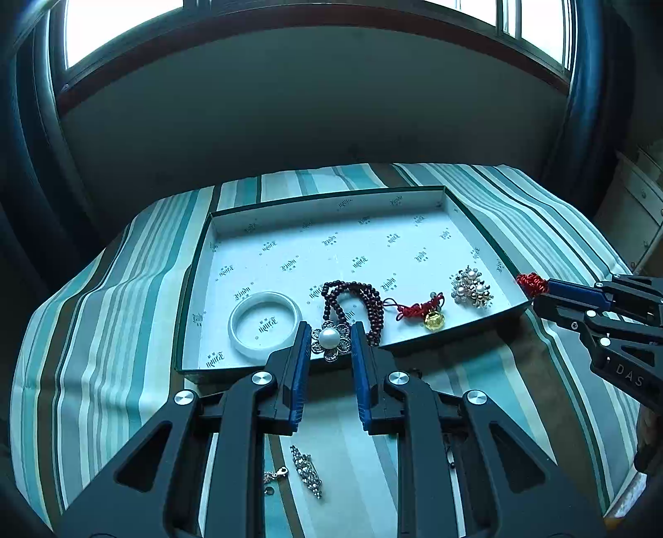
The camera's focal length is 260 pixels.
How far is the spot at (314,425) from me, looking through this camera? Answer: 16.5 centimeters
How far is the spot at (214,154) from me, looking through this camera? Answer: 60.2 centimeters
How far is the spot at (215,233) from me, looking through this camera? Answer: 30.8 centimeters
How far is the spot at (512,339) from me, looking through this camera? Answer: 20.0 centimeters
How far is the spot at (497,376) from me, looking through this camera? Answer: 17.8 centimeters
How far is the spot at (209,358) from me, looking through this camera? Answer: 20.1 centimeters
